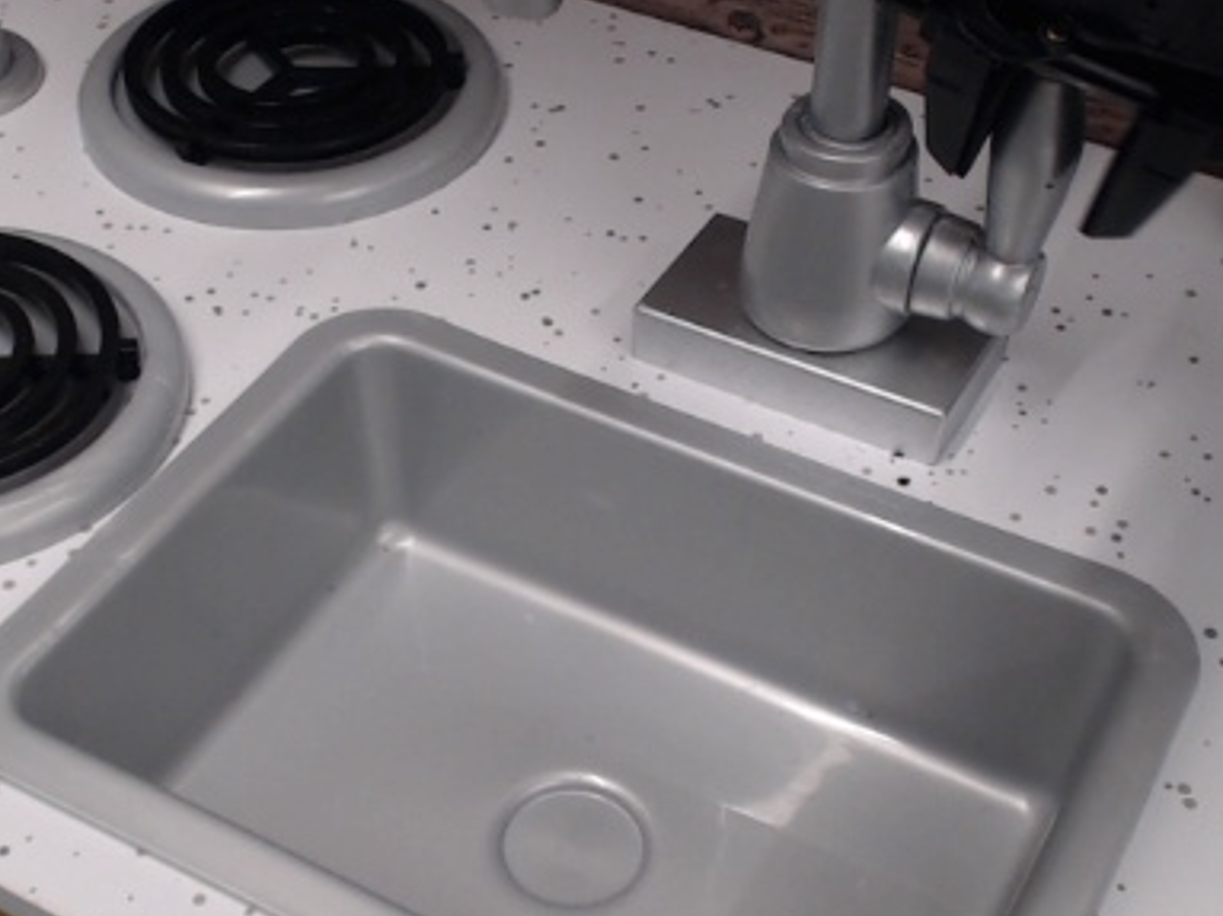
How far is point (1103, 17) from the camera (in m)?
0.410
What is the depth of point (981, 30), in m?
0.432
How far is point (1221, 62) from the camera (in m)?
0.407
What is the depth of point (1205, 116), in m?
0.419
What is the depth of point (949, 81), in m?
0.445
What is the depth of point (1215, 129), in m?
0.418
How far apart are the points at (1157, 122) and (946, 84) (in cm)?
4.9
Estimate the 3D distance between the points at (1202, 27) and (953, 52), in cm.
5.4
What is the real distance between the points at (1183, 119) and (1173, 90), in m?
0.010
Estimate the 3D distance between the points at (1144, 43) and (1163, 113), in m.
0.020
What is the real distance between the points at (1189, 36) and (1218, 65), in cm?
0.9
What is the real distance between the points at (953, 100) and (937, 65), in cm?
1.1
